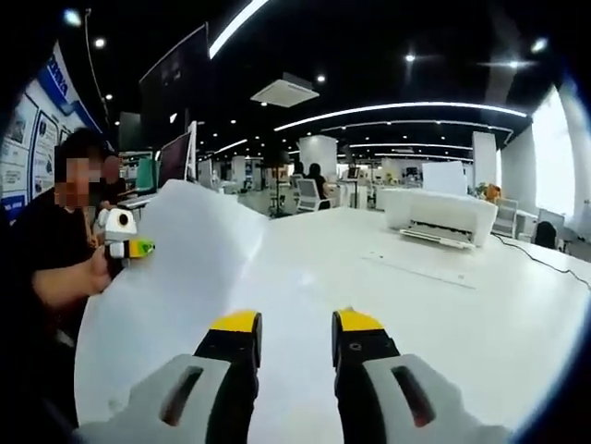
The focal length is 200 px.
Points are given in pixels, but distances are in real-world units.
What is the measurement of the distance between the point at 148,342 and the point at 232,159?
533.4 cm

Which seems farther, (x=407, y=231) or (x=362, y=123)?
(x=362, y=123)

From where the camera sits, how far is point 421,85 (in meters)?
2.313

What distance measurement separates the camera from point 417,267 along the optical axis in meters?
0.355

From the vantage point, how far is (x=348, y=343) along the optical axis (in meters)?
0.072

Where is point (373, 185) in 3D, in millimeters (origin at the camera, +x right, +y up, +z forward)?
(2238, 1147, 5233)

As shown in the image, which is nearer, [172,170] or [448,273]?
[448,273]

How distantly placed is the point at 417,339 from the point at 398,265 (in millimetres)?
218

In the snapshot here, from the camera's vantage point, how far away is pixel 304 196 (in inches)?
127.00

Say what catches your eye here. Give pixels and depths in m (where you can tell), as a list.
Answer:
- white printer (441, 216): 0.520 m
- person (51, 250)
- sheet (185, 264): 0.205 m
- white table (480, 314)

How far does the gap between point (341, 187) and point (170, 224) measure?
3.539 metres

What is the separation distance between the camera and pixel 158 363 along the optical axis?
131 millimetres

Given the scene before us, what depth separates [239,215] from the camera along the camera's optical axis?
206mm

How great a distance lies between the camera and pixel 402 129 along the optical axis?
457.8 cm

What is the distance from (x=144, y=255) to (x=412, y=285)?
442 millimetres

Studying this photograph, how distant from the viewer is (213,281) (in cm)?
19.2

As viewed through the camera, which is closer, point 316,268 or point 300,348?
point 300,348

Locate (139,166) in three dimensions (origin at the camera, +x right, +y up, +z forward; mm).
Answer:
(-1244, 464, 1130)
